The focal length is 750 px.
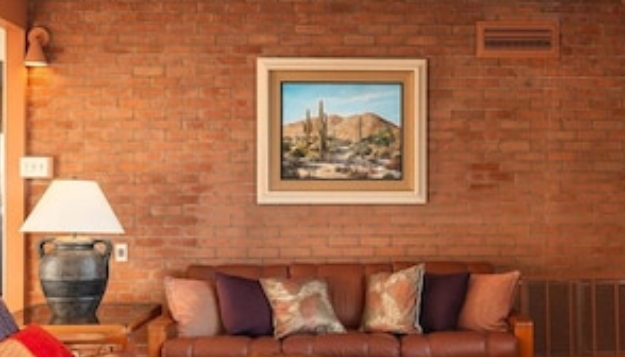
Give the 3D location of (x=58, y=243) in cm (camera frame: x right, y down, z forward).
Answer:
(-152, 40, 458)

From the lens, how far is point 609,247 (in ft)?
17.4

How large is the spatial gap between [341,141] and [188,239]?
1294 mm

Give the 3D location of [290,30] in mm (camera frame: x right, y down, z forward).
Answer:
(-150, -1043, 5435)

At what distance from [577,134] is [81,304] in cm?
356

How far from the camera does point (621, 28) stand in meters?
5.38

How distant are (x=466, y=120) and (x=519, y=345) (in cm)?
175

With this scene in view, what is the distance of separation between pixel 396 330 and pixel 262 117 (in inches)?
71.6

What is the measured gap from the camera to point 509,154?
5.35m

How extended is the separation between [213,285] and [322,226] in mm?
965

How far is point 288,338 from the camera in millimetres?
4439

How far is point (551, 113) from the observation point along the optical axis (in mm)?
5358

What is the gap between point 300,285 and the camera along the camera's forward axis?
15.4 feet

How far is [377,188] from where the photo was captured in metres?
5.35

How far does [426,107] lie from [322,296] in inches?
63.4

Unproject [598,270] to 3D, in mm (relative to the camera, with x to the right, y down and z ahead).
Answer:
(2095, 674, 5295)

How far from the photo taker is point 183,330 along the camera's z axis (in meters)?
4.56

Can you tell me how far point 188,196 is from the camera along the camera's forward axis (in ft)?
17.7
